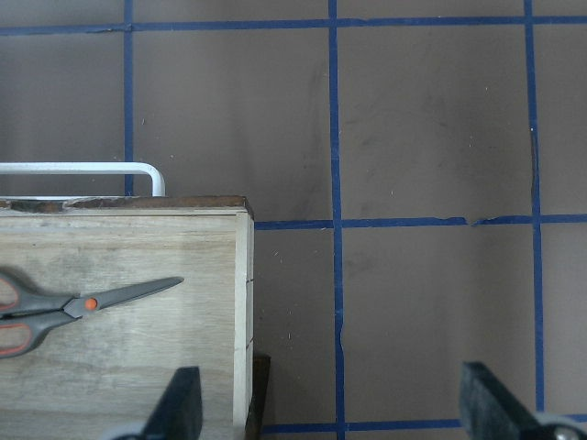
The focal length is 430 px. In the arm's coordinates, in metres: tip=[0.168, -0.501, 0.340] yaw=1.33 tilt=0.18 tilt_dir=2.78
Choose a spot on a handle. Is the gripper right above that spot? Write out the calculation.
Handle: at (23, 334)
Where the gripper would land: (302, 293)
Error right in the picture ≈ -0.251 m
Error up in the picture ≈ -0.022 m
Picture right, in the arm's axes = (cos(yaw), sin(yaw)) = (cos(1.33), sin(1.33)) = (0.238, 0.971)
Picture up, in the arm's axes = (-sin(yaw), cos(yaw)) = (-0.971, 0.238)
Move = error right · picture right + error up · picture up = -0.251 · (0.238, 0.971) + (-0.022) · (-0.971, 0.238) = (-0.038, -0.249) m
New position = tip + move = (0.168, -0.501) + (-0.038, -0.249) = (0.130, -0.750) m
Distance to move = √((-0.038)² + (-0.249)²) = 0.252 m
Lined up (within 0.02 m)? 0.252 ≥ 0.02, so no
